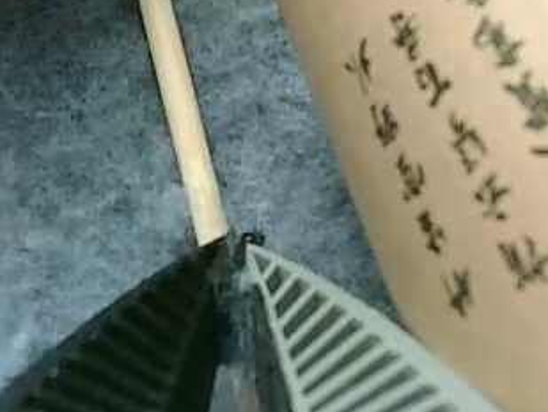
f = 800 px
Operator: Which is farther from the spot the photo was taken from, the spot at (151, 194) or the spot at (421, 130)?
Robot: the spot at (151, 194)
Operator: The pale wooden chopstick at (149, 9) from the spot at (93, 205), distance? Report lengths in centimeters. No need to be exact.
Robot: 4 cm
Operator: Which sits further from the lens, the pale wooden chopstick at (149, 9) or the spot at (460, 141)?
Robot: the pale wooden chopstick at (149, 9)
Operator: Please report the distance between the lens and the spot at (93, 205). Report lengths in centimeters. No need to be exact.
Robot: 14 cm
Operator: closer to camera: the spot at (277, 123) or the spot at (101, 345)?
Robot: the spot at (101, 345)
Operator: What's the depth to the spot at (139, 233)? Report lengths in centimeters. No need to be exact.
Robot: 14 cm
